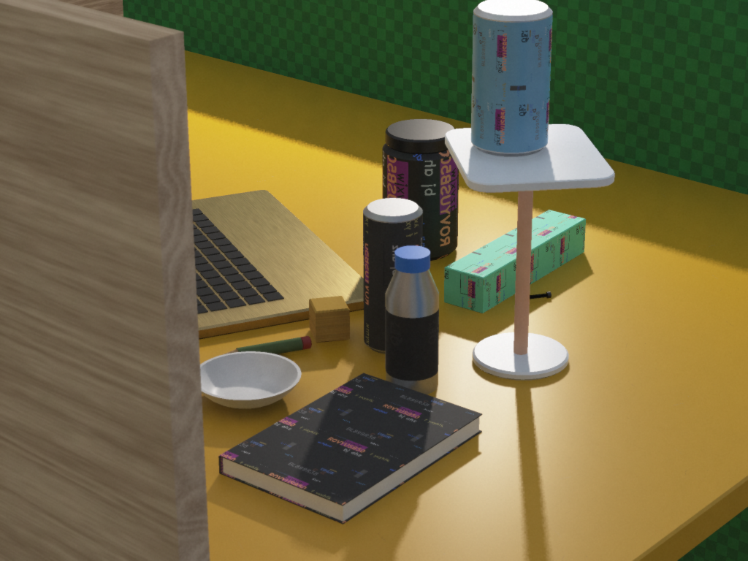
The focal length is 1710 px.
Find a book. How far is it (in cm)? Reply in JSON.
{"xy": [350, 446], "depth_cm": 135.1}
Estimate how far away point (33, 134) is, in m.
0.81
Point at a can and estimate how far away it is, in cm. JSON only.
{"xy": [510, 77], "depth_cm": 141.3}
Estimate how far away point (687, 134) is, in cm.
194.8
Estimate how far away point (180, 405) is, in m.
0.81
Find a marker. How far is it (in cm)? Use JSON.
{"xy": [278, 346], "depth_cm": 153.9}
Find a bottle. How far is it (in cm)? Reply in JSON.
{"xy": [412, 322], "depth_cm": 143.9}
